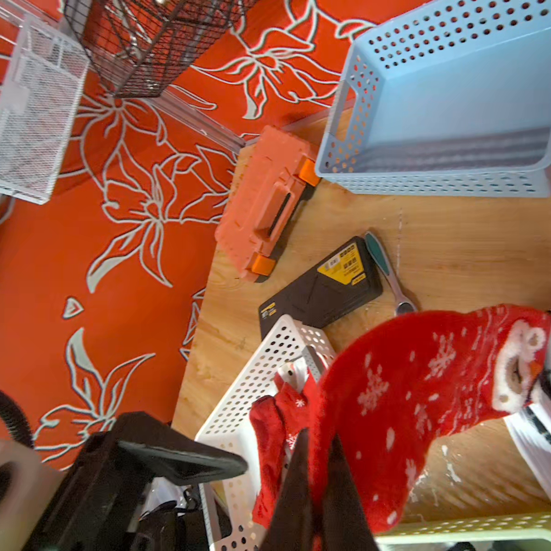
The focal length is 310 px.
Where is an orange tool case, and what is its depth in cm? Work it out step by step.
Pixel: (278, 180)
Edges: (235, 266), (299, 138)
Size in pixels = √((299 - 235)² + (266 - 138)²) = 143 px
Actual size ≈ 25.9 cm
Distance = focal length × actual size / size in pixels = 310 × 25.9 / 143 = 56.1 cm
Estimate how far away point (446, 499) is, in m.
0.321
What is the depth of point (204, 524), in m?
0.525
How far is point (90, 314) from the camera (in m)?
0.682
